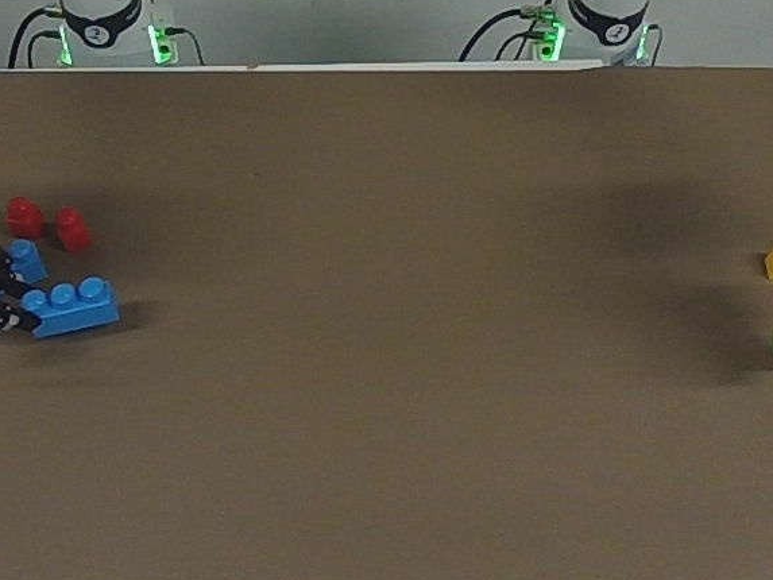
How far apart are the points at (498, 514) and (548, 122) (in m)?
0.572
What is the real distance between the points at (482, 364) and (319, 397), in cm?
19.3
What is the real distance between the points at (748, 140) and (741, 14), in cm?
99.2
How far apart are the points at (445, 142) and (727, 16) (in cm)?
120.4
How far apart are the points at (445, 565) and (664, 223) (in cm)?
52.8
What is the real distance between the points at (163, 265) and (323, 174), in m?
0.247
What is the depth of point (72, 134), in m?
1.167
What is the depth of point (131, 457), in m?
0.897
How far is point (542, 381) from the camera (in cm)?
95.8
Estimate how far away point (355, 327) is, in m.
0.995
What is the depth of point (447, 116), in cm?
119.9
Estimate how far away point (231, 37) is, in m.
1.988
